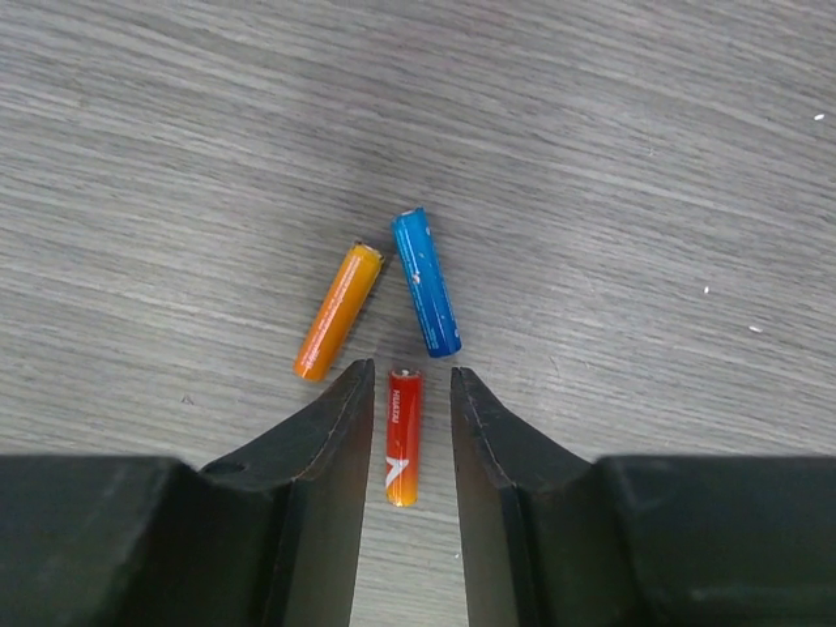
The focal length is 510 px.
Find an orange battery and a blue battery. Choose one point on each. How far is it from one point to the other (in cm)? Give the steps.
Orange battery: pixel (337, 311), depth: about 14.4 cm
Blue battery: pixel (426, 301), depth: about 14.5 cm
Offset in the image plane: about 2.5 cm
Depth offset = 14.5 - 14.4 = 0.1 cm
Total distance = sqrt(offset in the image plane^2 + depth offset^2) = sqrt(2.5^2 + 0.1^2) = 2.5 cm
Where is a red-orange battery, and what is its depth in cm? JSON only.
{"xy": [402, 435], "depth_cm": 15.4}
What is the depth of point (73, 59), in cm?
13.5
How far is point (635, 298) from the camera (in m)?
0.157
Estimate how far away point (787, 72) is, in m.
0.144
